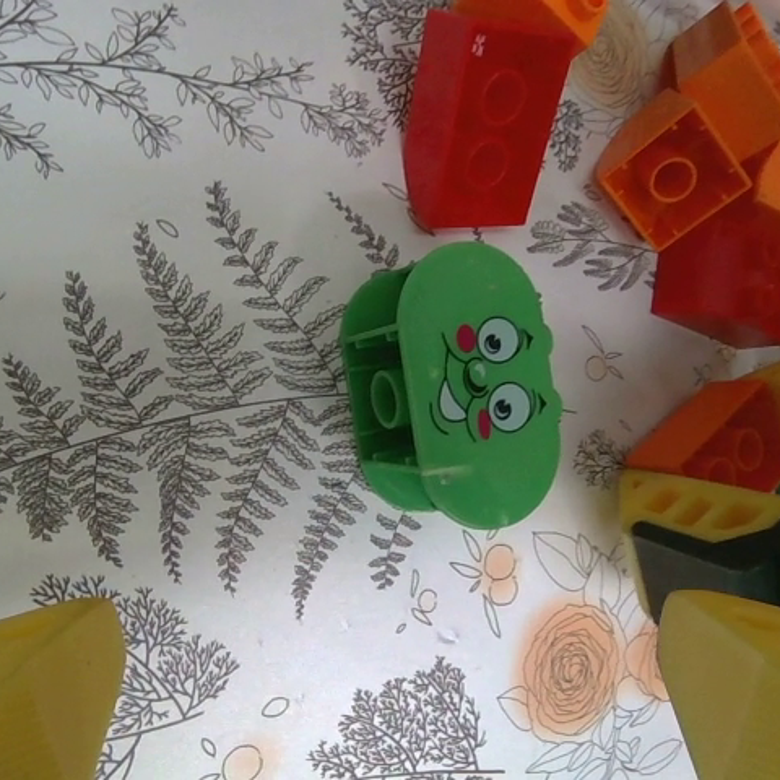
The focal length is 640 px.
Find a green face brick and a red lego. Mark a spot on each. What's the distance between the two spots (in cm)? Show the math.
Green face brick: pixel (457, 407), depth ~ 13.5 cm
Red lego: pixel (489, 80), depth ~ 14.8 cm
Difference across the image ~ 7.7 cm
Depth difference = 14.8 - 13.5 = 1.3 cm
Straight-line distance = sqrt(difference across the image**2 + depth difference**2) = sqrt(7.7**2 + 1.3**2) = 7.8 cm
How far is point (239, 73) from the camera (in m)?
0.15
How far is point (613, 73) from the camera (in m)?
0.20
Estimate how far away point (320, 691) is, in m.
0.15
